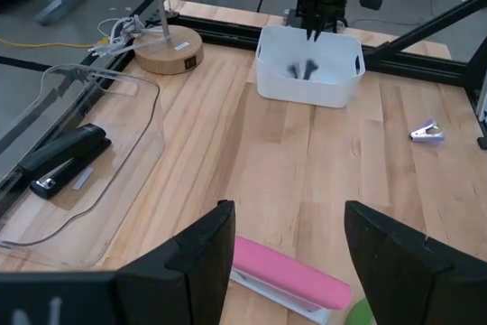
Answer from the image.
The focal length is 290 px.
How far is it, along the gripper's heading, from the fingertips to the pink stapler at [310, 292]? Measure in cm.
12.8
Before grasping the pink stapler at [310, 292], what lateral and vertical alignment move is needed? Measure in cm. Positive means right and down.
[3.3, 15.8]
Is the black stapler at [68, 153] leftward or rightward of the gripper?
left
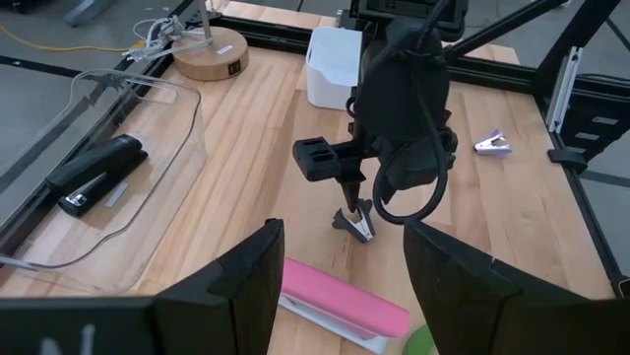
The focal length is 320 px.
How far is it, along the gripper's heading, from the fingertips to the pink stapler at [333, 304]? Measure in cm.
14.2
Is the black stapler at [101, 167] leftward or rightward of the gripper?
left
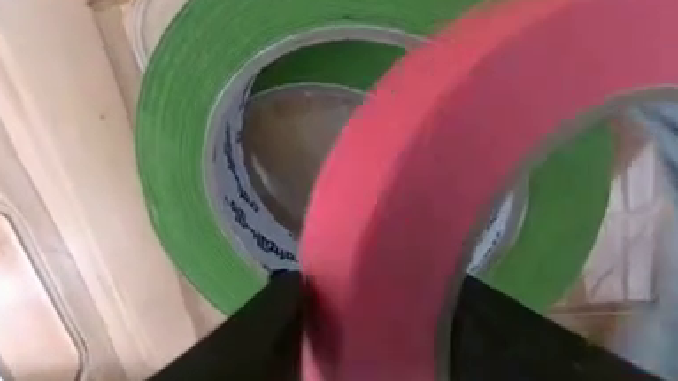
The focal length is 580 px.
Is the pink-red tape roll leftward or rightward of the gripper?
right
